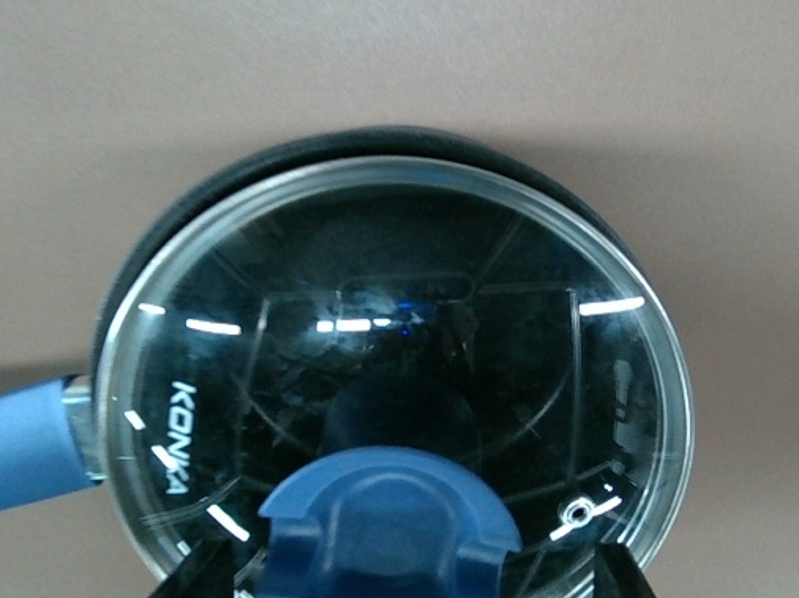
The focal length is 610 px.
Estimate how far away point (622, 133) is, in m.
0.233
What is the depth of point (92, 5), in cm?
20.8
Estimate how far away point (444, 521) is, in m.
0.138
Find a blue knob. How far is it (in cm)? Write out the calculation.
Pixel: (389, 560)
Endpoints: (267, 554), (502, 568)
Size in pixels = sqrt((502 - 267)^2 + (568 - 554)^2) = 235 px
Real size ≈ 5.4 cm
Depth = focal length * real size / size in pixels = 610 * 5.4 / 235 = 14.0 cm
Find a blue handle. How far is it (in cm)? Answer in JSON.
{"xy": [7, 448], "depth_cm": 17.9}
